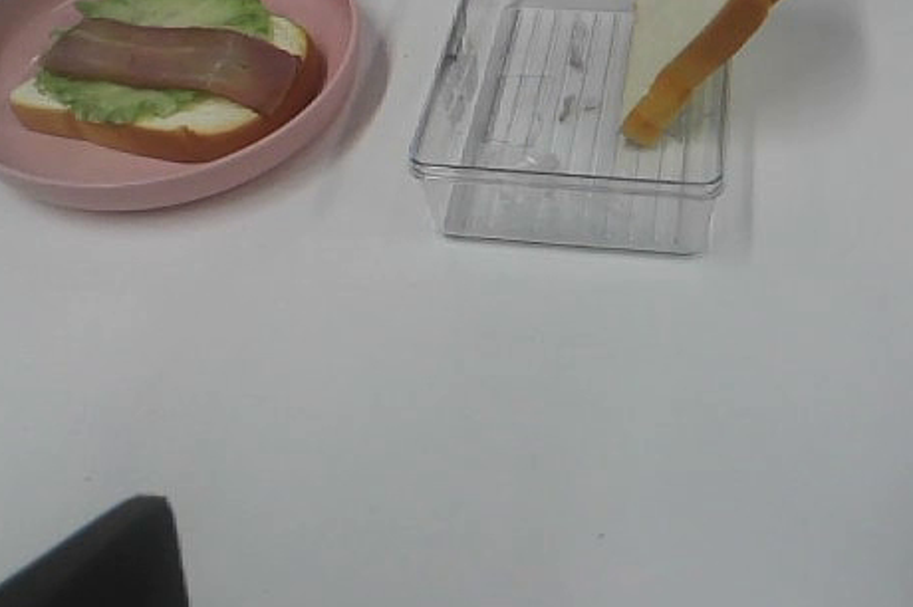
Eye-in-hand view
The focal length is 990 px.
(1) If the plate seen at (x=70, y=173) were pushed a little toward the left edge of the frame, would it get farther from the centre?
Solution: Yes.
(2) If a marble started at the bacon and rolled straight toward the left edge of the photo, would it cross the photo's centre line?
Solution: No.
